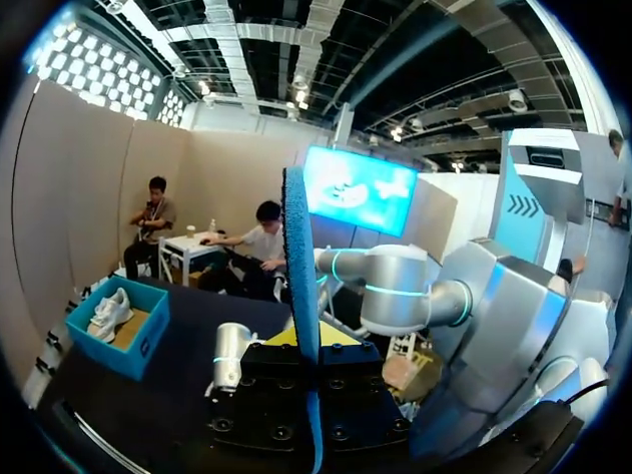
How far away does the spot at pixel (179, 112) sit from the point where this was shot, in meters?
5.11
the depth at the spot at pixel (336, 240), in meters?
2.25
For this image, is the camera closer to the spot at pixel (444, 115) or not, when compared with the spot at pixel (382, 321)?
No.
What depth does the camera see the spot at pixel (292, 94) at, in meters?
5.32
